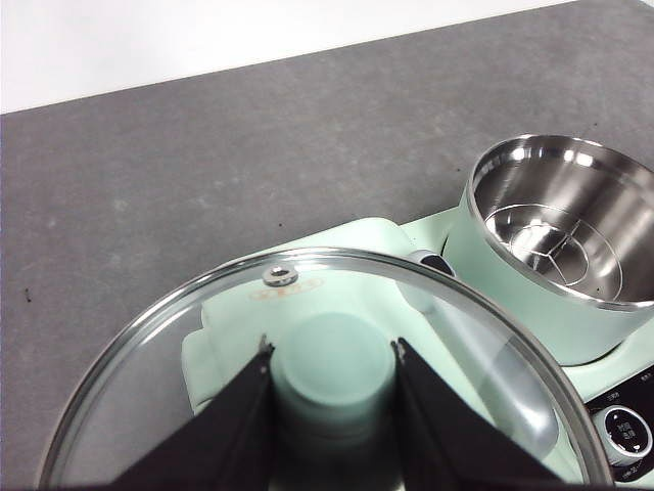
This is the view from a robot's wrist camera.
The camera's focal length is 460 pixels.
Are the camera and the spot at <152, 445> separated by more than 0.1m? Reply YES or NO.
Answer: YES
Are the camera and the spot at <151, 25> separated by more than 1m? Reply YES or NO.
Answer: NO
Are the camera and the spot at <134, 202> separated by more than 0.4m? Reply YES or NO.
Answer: YES
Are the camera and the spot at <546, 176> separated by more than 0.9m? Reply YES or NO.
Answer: NO
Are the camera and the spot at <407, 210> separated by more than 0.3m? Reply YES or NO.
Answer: YES
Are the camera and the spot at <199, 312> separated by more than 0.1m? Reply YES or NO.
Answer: YES
